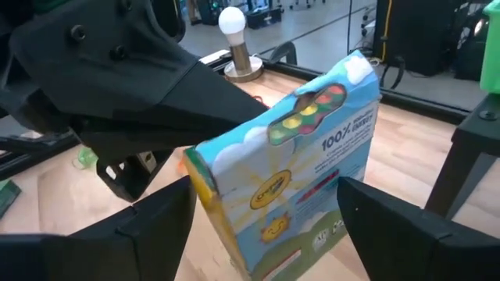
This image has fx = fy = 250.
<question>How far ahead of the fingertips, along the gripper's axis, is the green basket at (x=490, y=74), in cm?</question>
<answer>roughly 7.8 centimetres</answer>
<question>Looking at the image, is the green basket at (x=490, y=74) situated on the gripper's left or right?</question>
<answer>right</answer>
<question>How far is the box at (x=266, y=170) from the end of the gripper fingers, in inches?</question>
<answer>roughly 1.3 inches</answer>
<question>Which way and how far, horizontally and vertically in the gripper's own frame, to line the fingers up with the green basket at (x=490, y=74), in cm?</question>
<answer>right 15.2 centimetres; up 3.9 centimetres</answer>
